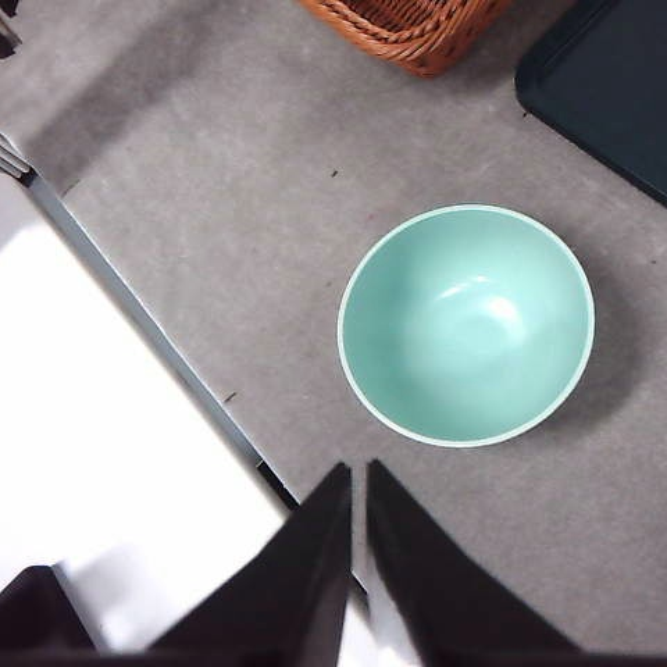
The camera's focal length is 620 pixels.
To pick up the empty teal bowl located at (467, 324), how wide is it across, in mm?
It's about 118 millimeters across.
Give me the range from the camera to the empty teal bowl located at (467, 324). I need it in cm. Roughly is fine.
It's 35 centimeters away.
